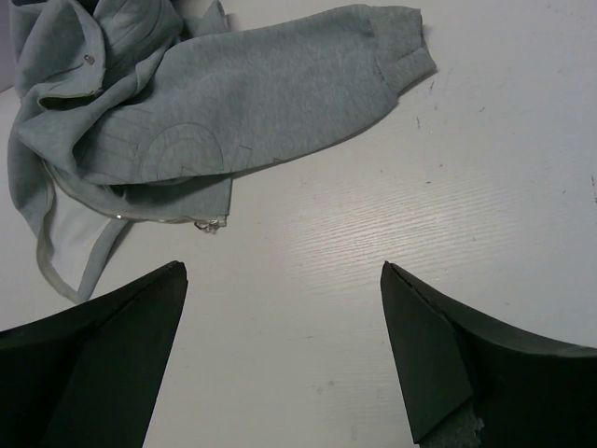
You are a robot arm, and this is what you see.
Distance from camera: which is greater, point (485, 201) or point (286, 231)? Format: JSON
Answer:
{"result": "point (286, 231)"}
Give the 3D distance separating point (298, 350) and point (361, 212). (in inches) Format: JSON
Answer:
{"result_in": 6.6}
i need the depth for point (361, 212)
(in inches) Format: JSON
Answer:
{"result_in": 16.3}
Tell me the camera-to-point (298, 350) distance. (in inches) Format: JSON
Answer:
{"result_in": 16.3}
